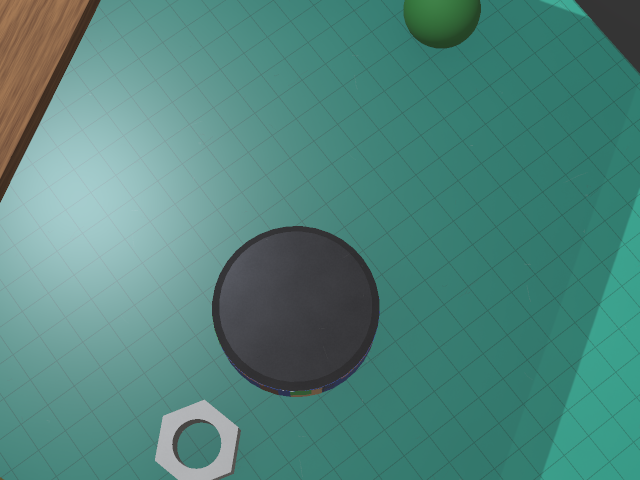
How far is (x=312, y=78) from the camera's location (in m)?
0.611

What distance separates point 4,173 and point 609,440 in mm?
350

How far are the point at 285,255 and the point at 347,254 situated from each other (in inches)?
1.24

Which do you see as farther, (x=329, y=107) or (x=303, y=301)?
(x=329, y=107)

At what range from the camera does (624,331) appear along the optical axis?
57.5 cm

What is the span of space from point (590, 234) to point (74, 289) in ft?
0.922

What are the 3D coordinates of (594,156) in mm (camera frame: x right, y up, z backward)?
(153, 46, -600)

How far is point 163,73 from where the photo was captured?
0.611 metres

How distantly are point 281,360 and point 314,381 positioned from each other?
1.9cm

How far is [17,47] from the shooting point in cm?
59.8

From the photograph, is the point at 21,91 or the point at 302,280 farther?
the point at 21,91

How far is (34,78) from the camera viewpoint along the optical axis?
593 millimetres

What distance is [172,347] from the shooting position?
0.572 metres

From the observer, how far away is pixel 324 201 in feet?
1.944

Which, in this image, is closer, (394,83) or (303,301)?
(303,301)

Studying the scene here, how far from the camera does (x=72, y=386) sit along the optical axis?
1.858ft

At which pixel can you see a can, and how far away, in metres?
(296, 311), 0.541 metres

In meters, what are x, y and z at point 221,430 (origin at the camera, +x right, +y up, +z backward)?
(-0.049, -0.095, -0.541)
